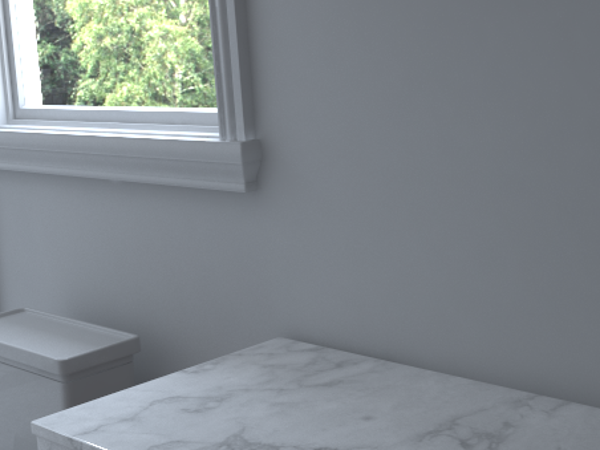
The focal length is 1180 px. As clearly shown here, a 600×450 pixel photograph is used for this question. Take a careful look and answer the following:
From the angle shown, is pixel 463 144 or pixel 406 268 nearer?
pixel 463 144

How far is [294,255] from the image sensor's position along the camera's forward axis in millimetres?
2151

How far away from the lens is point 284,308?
2195 mm

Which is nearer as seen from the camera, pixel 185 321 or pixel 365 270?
pixel 365 270

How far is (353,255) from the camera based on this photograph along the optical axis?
2.04 m

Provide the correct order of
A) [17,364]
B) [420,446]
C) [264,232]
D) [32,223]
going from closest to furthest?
[420,446] → [264,232] → [17,364] → [32,223]

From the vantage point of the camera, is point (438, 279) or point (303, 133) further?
point (303, 133)

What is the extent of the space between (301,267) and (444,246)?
0.34 meters

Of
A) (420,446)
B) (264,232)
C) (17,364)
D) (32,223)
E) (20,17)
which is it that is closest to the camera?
(420,446)

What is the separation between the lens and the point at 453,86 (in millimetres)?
1823

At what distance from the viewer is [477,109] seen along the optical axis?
70.8 inches

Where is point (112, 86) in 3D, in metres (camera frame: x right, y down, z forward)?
(-2.25, -1.66, 13.98)

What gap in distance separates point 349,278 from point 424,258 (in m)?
0.18

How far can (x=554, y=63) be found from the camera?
169 centimetres

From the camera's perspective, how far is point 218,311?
2.34m

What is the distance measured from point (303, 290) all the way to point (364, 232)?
20 cm

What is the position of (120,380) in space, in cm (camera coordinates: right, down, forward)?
(-36, 31, 239)

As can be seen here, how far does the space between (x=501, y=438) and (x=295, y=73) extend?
2.47ft

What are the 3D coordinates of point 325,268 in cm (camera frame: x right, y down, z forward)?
(5, 8, 210)

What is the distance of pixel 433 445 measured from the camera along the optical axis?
163cm

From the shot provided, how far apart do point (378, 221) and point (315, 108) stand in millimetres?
230

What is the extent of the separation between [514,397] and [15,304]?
1.51m

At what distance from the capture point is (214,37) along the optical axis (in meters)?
2.16
